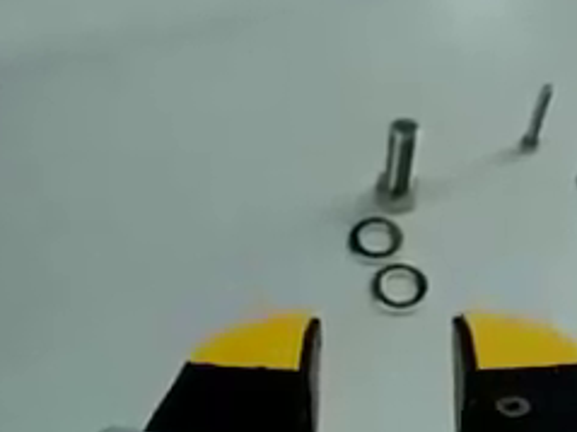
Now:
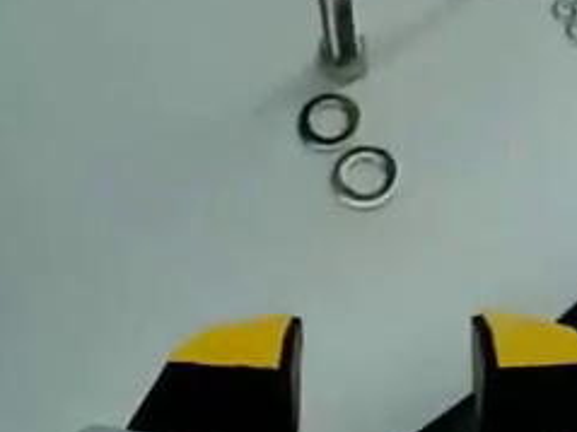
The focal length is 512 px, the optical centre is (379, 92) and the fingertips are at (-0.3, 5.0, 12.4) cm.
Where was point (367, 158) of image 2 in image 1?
[403, 274]
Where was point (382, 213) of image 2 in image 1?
[410, 320]
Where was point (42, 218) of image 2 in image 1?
[93, 256]
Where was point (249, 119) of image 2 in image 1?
[304, 227]
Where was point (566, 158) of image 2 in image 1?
[573, 299]
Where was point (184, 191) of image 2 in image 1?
[237, 270]
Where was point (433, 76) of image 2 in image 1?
[470, 218]
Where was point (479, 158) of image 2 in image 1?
[499, 289]
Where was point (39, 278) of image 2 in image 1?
[78, 302]
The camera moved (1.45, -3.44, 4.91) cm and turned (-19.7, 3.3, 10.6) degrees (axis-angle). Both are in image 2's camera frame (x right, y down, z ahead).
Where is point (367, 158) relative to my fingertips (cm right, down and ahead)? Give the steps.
Same point in image 1: (403, 274)
Lens distortion: too large to triangulate
Depth by eye ≈ 28.2 cm
Right of the camera = (x - centre x) · depth / focal length = (367 - 379) · 28.2 / 512 = -0.7 cm
Down from the camera = (y - centre y) · depth / focal length = (158 - 92) · 28.2 / 512 = 3.6 cm
Offset = (right, down, depth) - fingertips = (-0.7, 3.6, 28.2) - (-0.3, 5.0, 12.4) = (-0.4, -1.4, 15.8) cm
Is that point where the fingertips would close? no
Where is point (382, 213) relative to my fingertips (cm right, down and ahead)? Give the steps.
Same point in image 1: (410, 320)
Lens distortion: too large to triangulate
Depth by eye ≈ 26.5 cm
Right of the camera = (x - centre x) · depth / focal length = (382 - 379) · 26.5 / 512 = 0.2 cm
Down from the camera = (y - centre y) · depth / focal length = (213 - 92) · 26.5 / 512 = 6.3 cm
Offset = (right, down, depth) - fingertips = (0.2, 6.3, 26.5) - (-0.3, 5.0, 12.4) = (0.5, 1.3, 14.1) cm
Is that point where the fingertips would close? no
